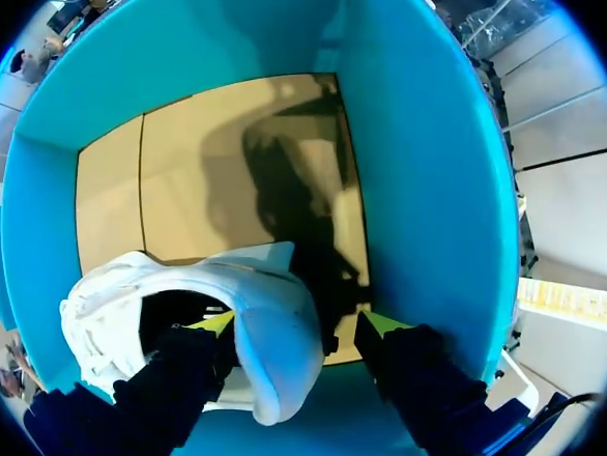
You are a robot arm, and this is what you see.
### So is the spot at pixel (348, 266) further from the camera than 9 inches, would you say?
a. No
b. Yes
a

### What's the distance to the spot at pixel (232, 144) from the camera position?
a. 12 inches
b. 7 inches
b

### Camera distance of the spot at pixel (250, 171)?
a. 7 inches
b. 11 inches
a

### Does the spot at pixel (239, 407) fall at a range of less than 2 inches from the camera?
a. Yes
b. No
b

